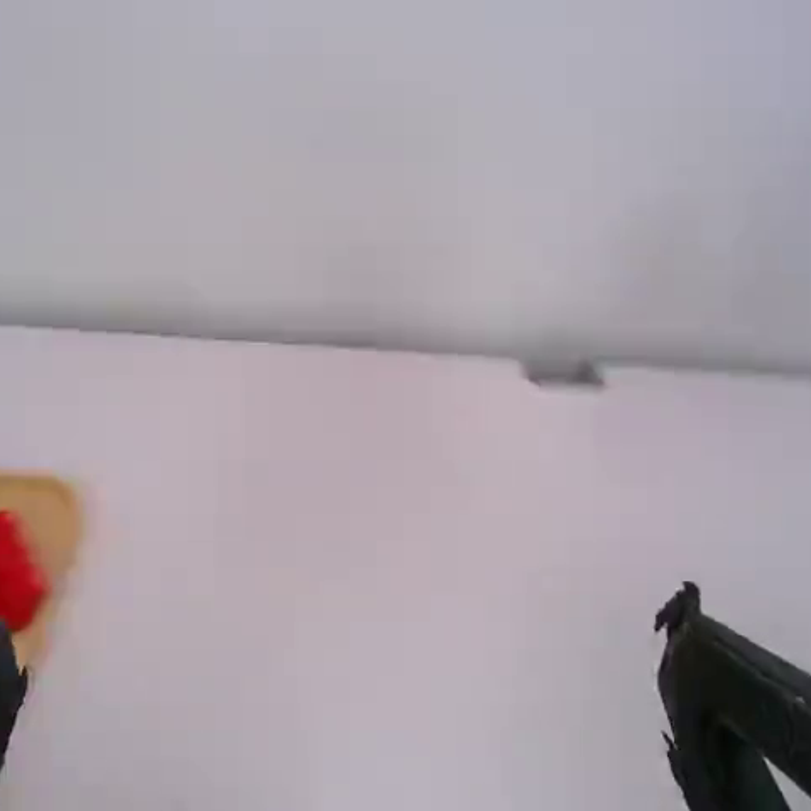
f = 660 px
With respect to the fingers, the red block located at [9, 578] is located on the left.
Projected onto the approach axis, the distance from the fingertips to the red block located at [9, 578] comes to 0.207 metres.
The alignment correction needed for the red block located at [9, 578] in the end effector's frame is 0.177 metres left and 0.163 metres down.
